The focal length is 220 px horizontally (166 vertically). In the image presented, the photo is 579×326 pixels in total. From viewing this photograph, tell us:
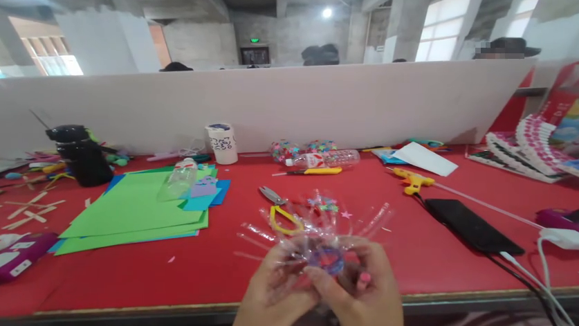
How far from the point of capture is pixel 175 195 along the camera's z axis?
564 millimetres

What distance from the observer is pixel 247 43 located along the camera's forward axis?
7.363 meters

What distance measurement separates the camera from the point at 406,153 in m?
0.753

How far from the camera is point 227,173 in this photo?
2.335 ft

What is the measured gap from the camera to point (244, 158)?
2.684 feet

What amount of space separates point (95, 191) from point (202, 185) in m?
0.317

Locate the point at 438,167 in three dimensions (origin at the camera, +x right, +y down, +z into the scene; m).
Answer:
(0.447, 0.014, 0.694)

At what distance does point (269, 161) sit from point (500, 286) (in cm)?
62.1

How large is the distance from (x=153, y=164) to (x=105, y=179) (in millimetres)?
155

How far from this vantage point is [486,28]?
428.0 centimetres

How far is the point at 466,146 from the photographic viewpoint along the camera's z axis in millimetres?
897

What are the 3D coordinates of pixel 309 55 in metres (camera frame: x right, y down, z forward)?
(0.107, -0.781, 1.140)

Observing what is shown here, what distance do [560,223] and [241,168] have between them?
73.3cm

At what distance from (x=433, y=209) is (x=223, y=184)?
52.3 centimetres

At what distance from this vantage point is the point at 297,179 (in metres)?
0.664

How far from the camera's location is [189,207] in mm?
537

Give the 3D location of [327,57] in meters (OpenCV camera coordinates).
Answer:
(0.205, -0.766, 1.141)
